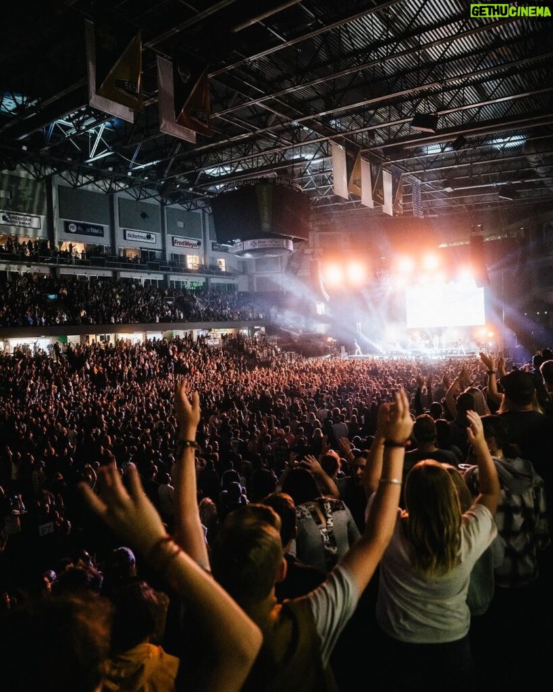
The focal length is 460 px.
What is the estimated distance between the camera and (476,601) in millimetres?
2414

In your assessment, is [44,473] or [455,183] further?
[455,183]

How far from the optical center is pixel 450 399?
663 cm

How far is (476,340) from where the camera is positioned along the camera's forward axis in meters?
29.5

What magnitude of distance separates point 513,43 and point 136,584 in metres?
14.3

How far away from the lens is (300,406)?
35.0 ft

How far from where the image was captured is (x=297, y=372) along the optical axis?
18.3m

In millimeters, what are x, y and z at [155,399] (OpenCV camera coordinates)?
(-3351, 1488, 12781)

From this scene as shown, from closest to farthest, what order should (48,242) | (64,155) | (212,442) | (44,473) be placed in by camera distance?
(44,473) < (212,442) < (64,155) < (48,242)

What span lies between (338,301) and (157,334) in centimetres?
1436

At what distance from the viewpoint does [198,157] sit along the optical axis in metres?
23.9

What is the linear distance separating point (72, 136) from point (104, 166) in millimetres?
6937

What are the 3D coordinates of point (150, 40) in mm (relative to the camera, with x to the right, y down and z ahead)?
(-3022, -7295, 11031)

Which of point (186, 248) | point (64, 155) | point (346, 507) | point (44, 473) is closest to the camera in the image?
point (346, 507)

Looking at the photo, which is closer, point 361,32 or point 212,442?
point 212,442

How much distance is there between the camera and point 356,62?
42.8ft

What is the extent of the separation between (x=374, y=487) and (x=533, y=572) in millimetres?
1157

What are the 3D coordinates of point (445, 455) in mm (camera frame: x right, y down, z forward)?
(1404, 907, 3834)

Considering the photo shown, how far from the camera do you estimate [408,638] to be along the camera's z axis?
6.46ft

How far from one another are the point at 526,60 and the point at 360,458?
12020 mm

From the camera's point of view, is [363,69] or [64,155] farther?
[64,155]

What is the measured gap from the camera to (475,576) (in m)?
2.44

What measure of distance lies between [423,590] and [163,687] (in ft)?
3.59
